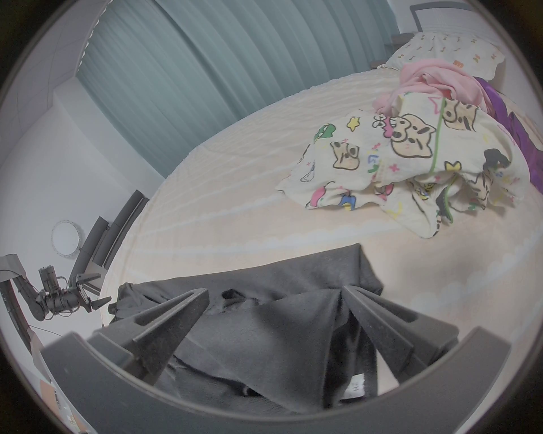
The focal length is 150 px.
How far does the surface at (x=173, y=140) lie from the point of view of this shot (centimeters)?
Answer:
158.8
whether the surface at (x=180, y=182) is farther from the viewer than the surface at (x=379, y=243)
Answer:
yes
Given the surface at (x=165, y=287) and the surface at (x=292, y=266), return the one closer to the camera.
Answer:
surface at (x=292, y=266)
